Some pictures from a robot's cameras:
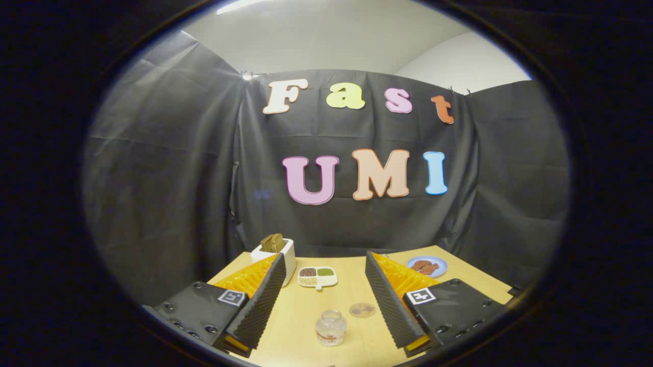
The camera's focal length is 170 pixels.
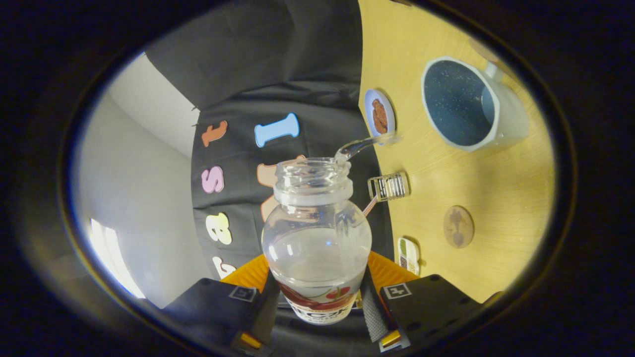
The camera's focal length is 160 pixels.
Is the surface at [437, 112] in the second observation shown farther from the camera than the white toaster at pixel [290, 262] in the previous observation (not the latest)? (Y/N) N
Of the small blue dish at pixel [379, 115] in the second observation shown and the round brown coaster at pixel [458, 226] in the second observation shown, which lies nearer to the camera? the round brown coaster
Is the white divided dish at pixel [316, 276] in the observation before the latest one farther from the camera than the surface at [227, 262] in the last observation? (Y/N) N
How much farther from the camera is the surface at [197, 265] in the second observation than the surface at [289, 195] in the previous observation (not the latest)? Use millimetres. 247 mm
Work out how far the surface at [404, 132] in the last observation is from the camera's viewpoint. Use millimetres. 352 mm
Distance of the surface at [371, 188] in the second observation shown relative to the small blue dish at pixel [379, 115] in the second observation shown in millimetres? 257 mm
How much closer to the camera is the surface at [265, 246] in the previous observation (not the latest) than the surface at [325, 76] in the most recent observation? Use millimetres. 300 mm
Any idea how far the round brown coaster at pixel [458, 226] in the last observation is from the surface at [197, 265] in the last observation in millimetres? 2033 mm
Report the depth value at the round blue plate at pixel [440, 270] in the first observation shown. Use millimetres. 529 mm
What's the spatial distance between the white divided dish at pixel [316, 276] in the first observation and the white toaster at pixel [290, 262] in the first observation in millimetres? 127 mm
